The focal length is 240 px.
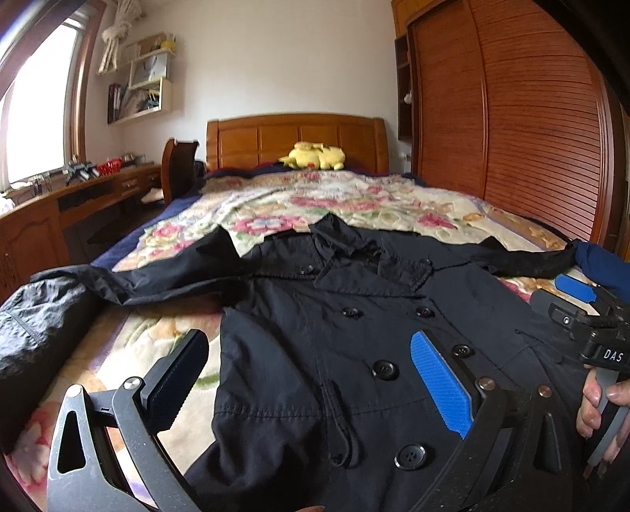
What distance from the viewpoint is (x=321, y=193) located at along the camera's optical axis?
3.718 feet

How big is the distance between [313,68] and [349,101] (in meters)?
0.408

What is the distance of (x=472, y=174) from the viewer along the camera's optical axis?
3.266 feet

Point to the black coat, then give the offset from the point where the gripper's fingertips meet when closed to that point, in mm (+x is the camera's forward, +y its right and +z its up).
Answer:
(354,335), offset (125, 51, -43)

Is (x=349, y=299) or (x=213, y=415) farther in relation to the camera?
(x=349, y=299)

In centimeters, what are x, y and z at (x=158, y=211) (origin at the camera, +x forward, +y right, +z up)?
(110.3, -80.6, 28.5)

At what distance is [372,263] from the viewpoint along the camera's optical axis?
0.427 metres

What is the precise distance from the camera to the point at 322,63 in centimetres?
145.7

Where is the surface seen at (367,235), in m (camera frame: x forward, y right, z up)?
(0.524, 0.130, 0.064)

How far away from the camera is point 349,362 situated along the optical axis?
0.218 meters

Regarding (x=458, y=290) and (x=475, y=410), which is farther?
(x=458, y=290)

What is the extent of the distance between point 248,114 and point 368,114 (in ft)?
3.149

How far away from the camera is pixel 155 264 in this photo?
0.329 m

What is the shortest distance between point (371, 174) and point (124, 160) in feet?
6.404

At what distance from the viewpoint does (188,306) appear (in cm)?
31.3

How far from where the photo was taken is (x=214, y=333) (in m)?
0.272

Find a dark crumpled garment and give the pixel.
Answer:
[36, 327]

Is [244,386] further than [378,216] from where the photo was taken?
No

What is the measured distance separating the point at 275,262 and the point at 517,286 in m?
0.453
